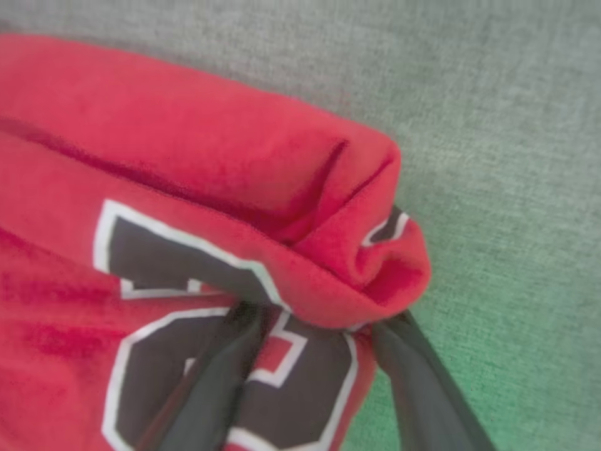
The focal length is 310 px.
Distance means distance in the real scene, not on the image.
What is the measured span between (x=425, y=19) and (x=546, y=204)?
0.06 m

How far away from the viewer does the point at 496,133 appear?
0.08m

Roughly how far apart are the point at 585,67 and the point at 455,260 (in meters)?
0.06

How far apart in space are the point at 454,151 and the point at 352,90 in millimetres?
32

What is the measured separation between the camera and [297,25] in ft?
0.27

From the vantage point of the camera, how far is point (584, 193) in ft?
0.25

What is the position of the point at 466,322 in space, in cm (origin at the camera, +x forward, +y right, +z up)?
(8.5, 4.7, -2.8)

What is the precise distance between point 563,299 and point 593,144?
0.137 ft

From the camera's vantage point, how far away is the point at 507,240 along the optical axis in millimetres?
80

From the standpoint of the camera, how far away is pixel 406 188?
3.26 inches

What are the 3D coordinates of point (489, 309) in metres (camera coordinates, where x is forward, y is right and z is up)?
(0.084, 0.053, -0.023)

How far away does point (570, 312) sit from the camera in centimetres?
8.0

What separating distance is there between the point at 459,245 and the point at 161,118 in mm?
81

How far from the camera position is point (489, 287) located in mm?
83

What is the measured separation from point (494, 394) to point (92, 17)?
0.16 metres

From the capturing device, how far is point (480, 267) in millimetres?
83

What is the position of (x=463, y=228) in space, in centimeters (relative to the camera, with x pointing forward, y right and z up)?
(8.2, 4.4, -0.1)

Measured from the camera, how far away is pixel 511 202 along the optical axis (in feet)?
0.26
